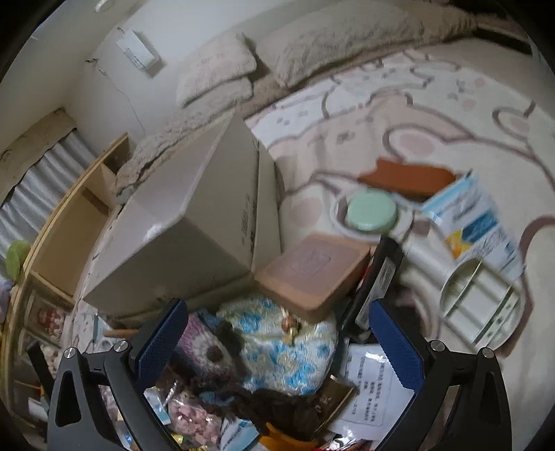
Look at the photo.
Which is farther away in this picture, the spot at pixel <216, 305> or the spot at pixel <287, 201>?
The spot at pixel <287, 201>.
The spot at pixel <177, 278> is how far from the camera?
About 0.168m.
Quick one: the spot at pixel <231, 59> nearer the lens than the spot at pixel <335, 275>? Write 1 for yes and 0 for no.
0
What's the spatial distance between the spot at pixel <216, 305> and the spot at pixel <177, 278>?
About 0.044m.
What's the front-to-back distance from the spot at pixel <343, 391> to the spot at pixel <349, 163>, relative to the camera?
About 0.163m.
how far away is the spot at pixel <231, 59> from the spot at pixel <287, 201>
About 0.810m.
